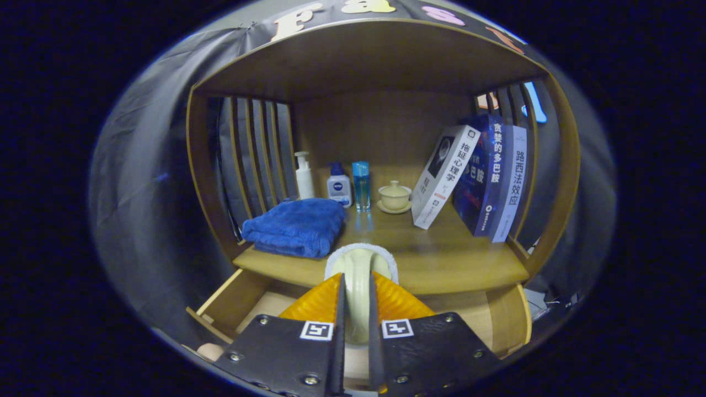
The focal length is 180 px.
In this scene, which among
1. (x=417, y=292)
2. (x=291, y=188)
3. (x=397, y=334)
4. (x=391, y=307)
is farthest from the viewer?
(x=291, y=188)

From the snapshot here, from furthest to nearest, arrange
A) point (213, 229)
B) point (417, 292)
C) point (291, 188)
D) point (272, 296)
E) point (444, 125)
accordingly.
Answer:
point (291, 188)
point (444, 125)
point (272, 296)
point (213, 229)
point (417, 292)

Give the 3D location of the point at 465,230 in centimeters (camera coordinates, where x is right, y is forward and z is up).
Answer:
(22.8, 33.0, -6.0)

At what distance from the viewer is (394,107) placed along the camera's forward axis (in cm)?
41.0

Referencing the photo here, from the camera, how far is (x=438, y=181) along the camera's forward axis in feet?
1.02

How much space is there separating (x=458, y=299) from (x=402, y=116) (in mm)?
513

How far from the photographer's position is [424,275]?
235 millimetres

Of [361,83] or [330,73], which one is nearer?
[330,73]

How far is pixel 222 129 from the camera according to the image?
500mm

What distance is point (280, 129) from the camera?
1.442ft

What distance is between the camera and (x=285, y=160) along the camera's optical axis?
462 mm

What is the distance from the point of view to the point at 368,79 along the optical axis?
0.31 metres

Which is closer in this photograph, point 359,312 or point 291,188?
point 359,312

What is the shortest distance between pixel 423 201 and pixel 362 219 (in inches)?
5.87

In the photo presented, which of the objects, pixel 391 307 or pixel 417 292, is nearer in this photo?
pixel 391 307

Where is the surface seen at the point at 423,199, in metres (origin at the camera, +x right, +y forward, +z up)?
(0.140, 0.367, 0.016)

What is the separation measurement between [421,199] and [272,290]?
41.9 cm

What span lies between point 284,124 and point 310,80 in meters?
0.20

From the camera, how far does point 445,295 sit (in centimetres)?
19.6

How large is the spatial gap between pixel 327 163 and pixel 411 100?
0.32 m

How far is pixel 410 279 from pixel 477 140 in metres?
0.29

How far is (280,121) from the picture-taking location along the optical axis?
1.417ft

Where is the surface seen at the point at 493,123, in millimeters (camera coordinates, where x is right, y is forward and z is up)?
(228, 205, 159)
